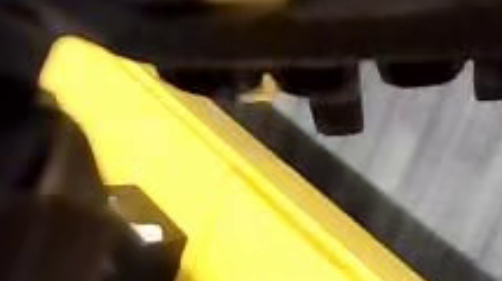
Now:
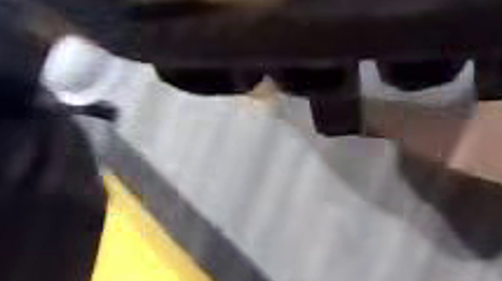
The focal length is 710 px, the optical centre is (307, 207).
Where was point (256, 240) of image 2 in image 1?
hidden
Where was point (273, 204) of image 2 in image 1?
out of view
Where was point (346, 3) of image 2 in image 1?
on the gripper
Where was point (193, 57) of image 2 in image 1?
on the gripper
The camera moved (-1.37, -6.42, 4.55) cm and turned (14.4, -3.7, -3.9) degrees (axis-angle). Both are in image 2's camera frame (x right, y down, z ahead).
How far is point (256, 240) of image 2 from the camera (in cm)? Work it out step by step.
In image 1: hidden, so can't triangulate
Depth ≈ 107.8 cm
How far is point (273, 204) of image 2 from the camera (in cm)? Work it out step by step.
In image 1: out of view, so can't triangulate
Depth ≈ 106.3 cm
